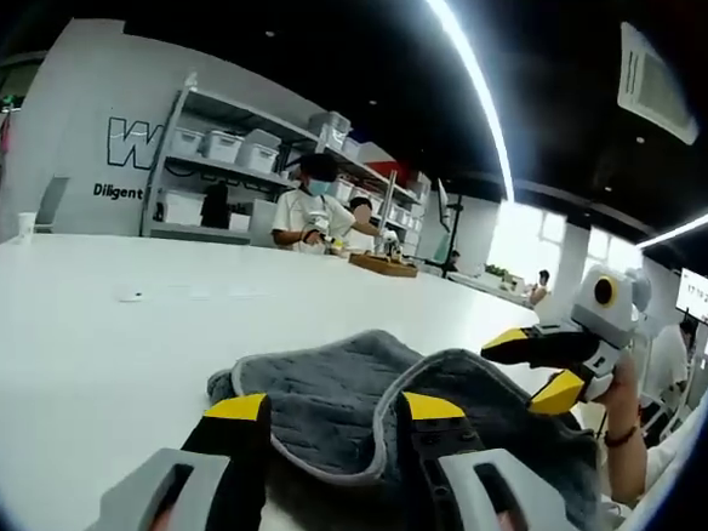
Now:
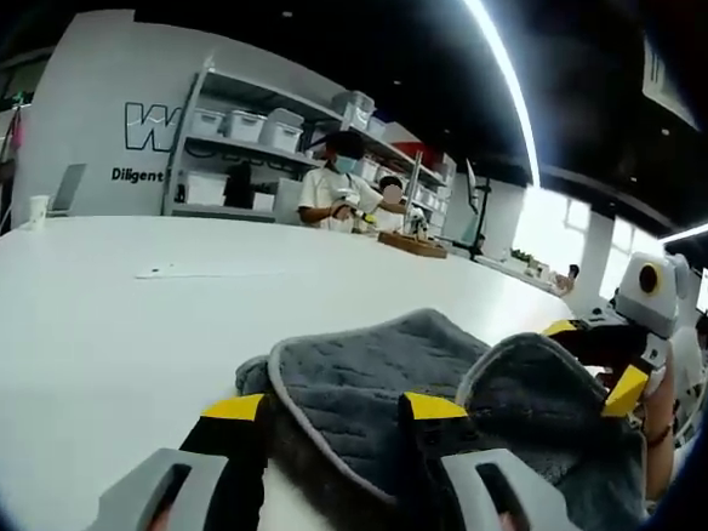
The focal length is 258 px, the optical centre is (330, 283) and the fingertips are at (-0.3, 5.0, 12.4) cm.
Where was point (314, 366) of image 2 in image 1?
[269, 378]
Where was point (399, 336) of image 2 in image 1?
[346, 354]
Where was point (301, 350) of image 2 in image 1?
[259, 365]
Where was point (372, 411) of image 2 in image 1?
[312, 413]
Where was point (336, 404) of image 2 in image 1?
[284, 409]
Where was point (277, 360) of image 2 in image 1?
[238, 372]
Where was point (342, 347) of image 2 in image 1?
[293, 363]
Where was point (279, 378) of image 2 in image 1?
[239, 387]
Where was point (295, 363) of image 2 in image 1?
[253, 375]
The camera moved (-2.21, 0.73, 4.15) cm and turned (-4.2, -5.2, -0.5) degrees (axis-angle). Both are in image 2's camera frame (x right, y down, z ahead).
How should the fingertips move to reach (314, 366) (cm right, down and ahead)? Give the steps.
In image 1: (269, 378)
Lens distortion: too large to triangulate
Estimated depth ≈ 16.2 cm
Right of the camera ≈ -1.1 cm
Down from the camera ≈ 5.4 cm
From the fingertips = (right, down, depth) - fingertips = (-1.1, 5.4, 16.2) - (-0.3, 5.0, 12.4) = (-0.8, 0.4, 3.8) cm
If I closed now, would that point be between the fingertips? no
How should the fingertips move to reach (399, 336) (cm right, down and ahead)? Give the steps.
In image 1: (346, 354)
Lens distortion: too large to triangulate
Estimated depth ≈ 23.1 cm
Right of the camera ≈ 6.4 cm
Down from the camera ≈ 4.9 cm
From the fingertips = (right, down, depth) - fingertips = (6.4, 4.9, 23.1) - (-0.3, 5.0, 12.4) = (6.7, -0.1, 10.7) cm
If I closed now, would that point be between the fingertips? no
